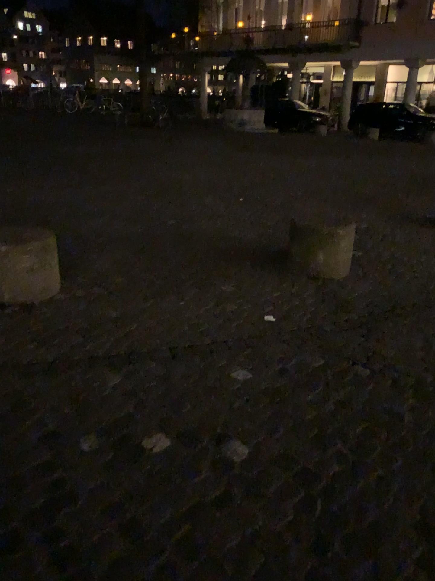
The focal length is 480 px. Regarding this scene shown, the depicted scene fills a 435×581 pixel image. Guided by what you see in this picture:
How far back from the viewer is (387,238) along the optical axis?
14.9 feet

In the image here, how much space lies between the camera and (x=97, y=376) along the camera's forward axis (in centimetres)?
233

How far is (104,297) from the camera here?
3205 millimetres

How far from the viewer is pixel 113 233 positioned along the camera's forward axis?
4.48 metres

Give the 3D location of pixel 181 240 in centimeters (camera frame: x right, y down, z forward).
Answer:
(-32, -39, 434)

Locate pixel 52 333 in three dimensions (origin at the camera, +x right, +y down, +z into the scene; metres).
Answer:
(-0.94, 0.28, 2.74)

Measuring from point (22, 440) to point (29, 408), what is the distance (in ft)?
0.69

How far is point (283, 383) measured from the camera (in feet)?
7.52

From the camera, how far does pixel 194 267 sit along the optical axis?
3727 millimetres

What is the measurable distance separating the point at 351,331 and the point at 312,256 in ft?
2.81

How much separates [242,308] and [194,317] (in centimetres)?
33

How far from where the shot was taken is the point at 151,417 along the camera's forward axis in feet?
6.64

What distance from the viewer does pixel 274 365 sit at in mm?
2467

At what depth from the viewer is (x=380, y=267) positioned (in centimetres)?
385

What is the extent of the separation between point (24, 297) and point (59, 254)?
3.07ft

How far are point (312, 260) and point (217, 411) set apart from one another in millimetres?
1811

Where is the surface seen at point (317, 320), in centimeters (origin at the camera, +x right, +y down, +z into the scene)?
(63, 22, 300)
